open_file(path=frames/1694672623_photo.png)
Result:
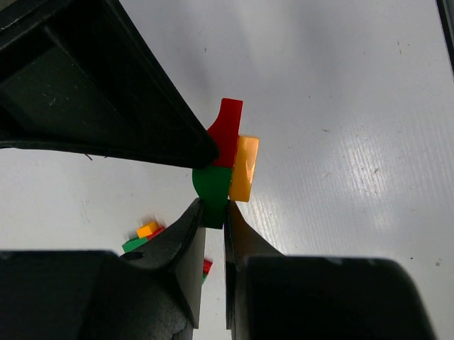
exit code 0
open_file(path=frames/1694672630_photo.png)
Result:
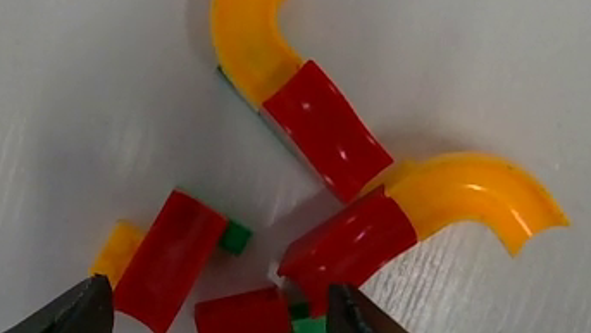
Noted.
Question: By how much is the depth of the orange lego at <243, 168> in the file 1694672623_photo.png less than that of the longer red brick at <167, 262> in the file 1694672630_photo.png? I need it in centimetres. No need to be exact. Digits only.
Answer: 3

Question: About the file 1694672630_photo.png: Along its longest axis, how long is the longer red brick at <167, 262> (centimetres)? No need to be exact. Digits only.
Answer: 3

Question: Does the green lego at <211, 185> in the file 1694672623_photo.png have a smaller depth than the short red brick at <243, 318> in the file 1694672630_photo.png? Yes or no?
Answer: yes

